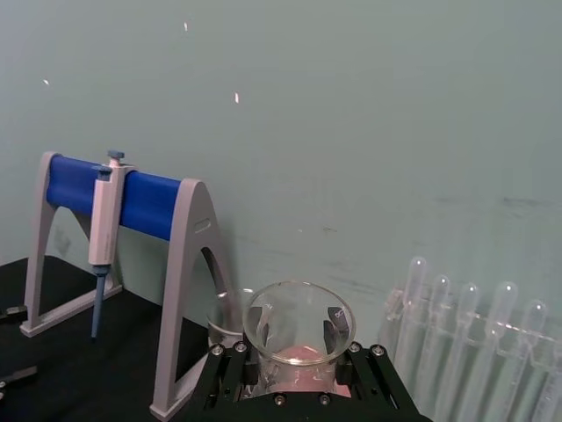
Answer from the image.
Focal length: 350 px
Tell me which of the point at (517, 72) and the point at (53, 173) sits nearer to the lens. point at (517, 72)
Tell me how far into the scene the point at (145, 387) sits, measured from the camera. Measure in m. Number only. 0.446
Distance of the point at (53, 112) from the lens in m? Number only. 0.636
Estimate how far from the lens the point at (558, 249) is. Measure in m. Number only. 0.295
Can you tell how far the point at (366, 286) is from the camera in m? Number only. 0.400
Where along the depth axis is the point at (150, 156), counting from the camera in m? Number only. 0.531
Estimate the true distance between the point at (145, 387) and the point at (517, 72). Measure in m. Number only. 0.529
